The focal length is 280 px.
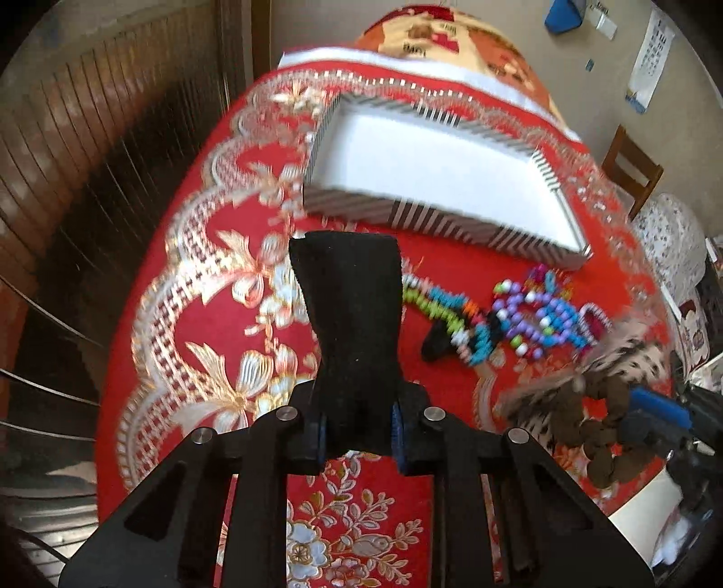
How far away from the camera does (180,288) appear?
0.637ft

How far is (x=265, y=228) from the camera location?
23.1cm

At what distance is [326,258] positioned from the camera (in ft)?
0.379

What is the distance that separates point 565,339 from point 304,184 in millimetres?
281

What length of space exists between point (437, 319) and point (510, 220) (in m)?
0.176

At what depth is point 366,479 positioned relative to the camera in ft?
0.506

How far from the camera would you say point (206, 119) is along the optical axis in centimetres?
44.6

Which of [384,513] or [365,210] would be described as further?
[365,210]

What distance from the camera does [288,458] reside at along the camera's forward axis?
66 millimetres

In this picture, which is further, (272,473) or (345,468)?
(345,468)

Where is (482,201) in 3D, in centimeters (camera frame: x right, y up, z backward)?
(14.6, 11.2, -28.9)

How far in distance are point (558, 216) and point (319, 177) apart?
327mm

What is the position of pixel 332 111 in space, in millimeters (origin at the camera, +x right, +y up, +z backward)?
(-33, 235, -297)

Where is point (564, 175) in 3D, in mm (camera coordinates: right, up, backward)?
(404, 237, -396)

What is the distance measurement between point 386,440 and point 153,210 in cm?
46.5

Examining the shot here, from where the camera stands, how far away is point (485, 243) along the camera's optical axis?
0.819ft

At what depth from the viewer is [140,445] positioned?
0.134m

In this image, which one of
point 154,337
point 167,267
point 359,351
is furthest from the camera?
point 167,267

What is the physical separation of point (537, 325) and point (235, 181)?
33.1 cm

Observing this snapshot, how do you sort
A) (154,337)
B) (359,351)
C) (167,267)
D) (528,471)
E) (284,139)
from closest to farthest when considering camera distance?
(528,471)
(359,351)
(154,337)
(167,267)
(284,139)

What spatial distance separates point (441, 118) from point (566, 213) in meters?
0.223

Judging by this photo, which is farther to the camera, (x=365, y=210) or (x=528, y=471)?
(x=365, y=210)

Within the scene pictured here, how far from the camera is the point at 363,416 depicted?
8.3cm
